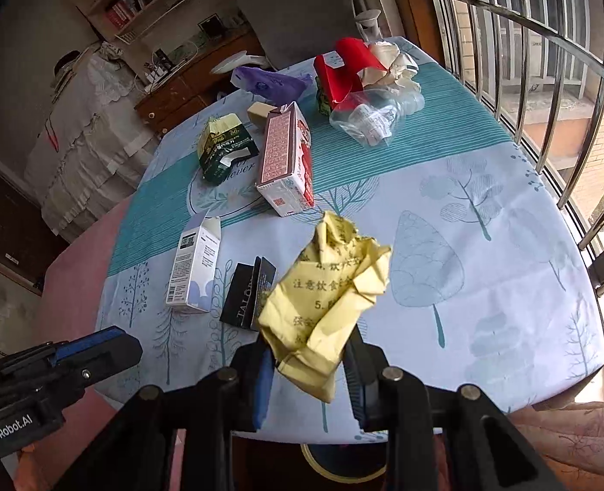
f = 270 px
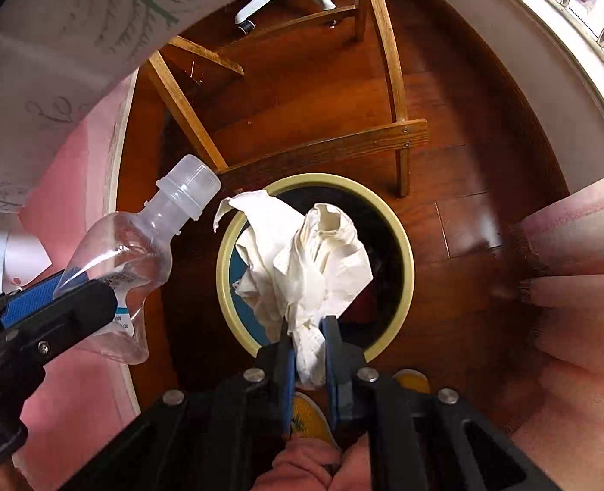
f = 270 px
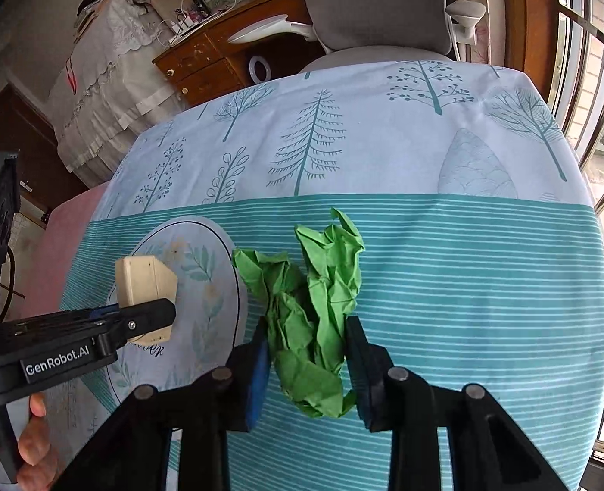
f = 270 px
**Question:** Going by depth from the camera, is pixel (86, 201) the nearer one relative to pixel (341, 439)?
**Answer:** No

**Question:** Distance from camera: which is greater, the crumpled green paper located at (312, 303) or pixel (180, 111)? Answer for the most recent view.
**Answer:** My answer is pixel (180, 111).

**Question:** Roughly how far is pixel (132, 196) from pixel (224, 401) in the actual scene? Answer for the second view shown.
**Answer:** 52 centimeters

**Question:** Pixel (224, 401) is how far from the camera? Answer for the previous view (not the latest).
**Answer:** That's 6 centimeters.

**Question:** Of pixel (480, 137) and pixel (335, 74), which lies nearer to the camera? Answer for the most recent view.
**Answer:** Going with pixel (480, 137).

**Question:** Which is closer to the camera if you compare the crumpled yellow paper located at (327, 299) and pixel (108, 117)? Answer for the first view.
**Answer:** The crumpled yellow paper located at (327, 299).

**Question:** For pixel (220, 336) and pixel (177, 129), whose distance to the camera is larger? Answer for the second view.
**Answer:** Pixel (177, 129) is further.

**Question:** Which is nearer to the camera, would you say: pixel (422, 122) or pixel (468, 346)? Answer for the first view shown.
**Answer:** The nearer one is pixel (468, 346).

